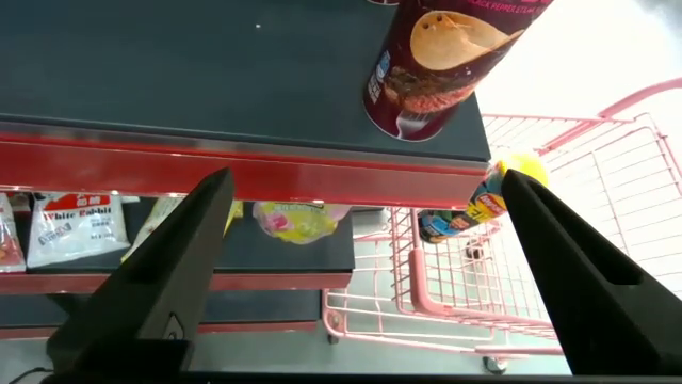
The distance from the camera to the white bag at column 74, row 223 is 54 cm.
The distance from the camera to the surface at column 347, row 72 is 27 cm.
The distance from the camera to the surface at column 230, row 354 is 97 cm.
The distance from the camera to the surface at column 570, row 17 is 213 cm.
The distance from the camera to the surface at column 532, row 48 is 191 cm.
